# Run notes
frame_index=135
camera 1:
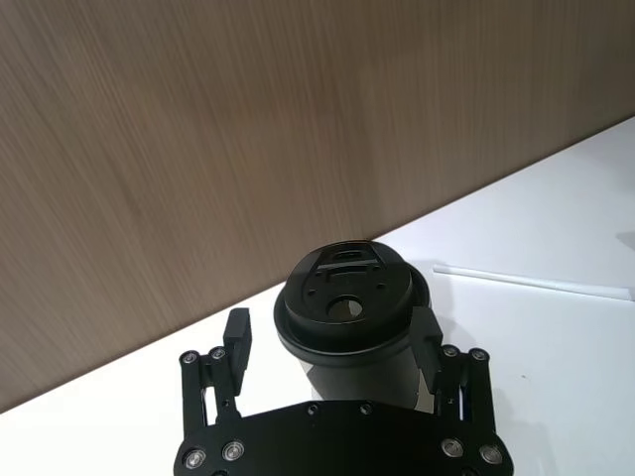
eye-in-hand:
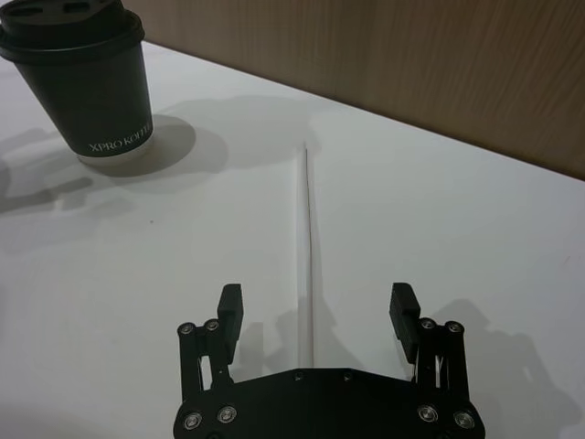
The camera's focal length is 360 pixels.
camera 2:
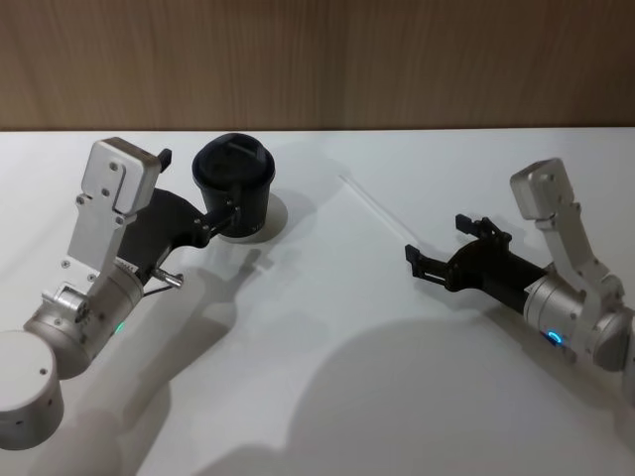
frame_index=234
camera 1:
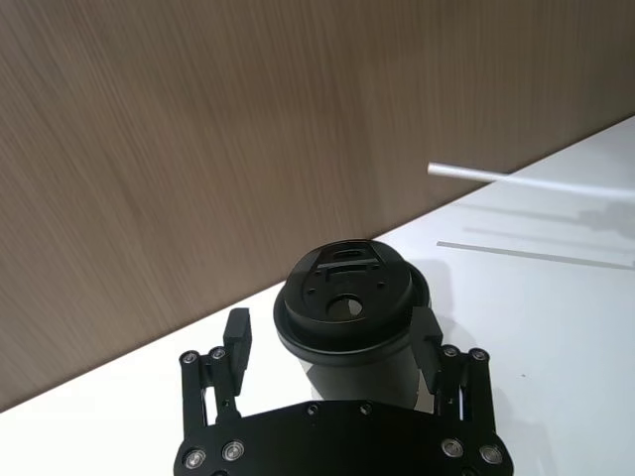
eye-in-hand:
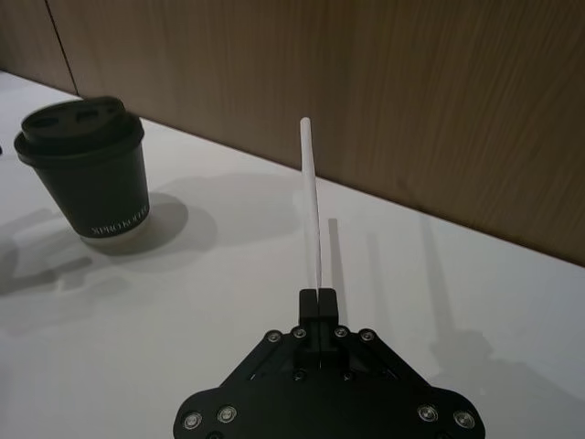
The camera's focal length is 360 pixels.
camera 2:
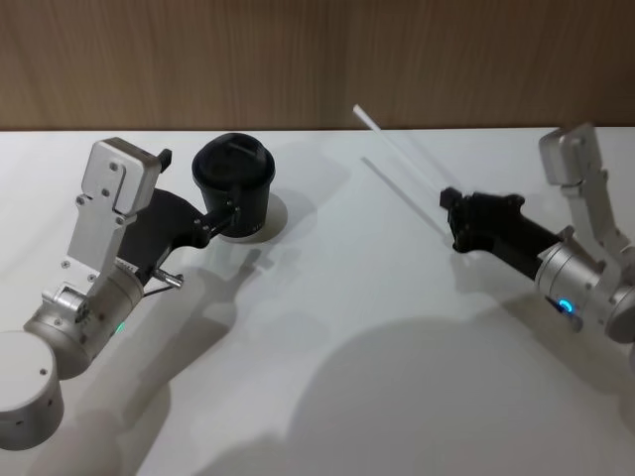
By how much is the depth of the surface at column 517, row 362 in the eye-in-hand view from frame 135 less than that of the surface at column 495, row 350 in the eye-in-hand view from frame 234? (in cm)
5.9
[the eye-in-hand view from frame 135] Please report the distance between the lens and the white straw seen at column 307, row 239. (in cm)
24.1
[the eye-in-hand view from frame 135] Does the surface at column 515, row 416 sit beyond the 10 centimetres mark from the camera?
Yes.
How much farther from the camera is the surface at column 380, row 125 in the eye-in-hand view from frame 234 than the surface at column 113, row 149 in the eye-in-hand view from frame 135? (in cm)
7.0
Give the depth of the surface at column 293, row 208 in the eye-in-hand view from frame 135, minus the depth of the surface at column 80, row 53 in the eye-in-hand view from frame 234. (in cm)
-26.7
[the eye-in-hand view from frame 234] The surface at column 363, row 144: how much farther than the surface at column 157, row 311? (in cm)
9.8
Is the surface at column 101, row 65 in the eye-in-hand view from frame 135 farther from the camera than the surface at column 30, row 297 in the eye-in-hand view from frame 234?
No.
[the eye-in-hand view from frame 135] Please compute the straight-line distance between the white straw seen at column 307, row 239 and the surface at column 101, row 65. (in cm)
17.1
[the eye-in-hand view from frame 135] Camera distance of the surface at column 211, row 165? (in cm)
29.2
